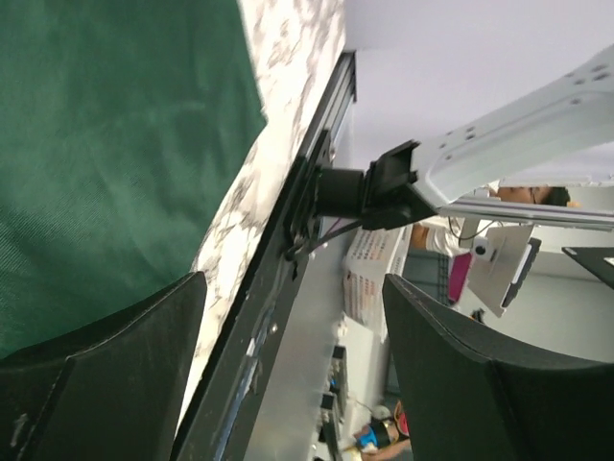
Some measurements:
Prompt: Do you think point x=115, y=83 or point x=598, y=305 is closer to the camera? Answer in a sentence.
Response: Of point x=115, y=83 and point x=598, y=305, the one in front from the camera's view is point x=115, y=83.

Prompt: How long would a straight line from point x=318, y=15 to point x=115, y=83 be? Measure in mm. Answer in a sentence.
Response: The actual distance between point x=318, y=15 and point x=115, y=83 is close to 356 mm.

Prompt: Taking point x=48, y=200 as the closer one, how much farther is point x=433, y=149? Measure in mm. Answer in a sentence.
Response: The extra depth of point x=433, y=149 over point x=48, y=200 is 266 mm.

